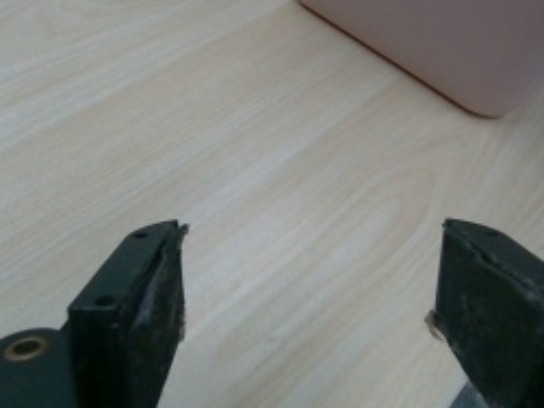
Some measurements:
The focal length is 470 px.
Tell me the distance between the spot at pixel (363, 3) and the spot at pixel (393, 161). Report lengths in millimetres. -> 87 millimetres
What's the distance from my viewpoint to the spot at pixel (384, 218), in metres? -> 0.198 metres
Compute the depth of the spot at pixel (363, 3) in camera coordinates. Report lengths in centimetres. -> 24.2 centimetres
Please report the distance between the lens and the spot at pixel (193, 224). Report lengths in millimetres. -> 185 millimetres
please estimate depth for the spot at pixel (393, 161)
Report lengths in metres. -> 0.217 metres
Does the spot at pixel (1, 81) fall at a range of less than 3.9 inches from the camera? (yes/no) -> No
